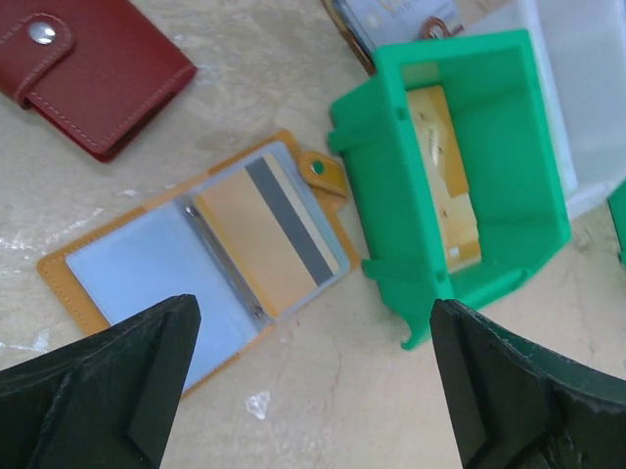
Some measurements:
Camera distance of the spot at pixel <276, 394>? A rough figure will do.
The depth is 0.27 m.
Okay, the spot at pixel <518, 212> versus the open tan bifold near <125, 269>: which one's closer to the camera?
I'd say the open tan bifold near <125, 269>.
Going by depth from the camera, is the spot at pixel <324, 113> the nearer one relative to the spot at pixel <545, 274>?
yes
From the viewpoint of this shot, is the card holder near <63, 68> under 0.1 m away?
no
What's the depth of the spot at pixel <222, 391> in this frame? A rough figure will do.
The spot at pixel <222, 391> sits about 0.25 m away.
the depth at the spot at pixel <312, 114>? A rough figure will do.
The camera is 0.28 m from the spot at pixel <312, 114>.
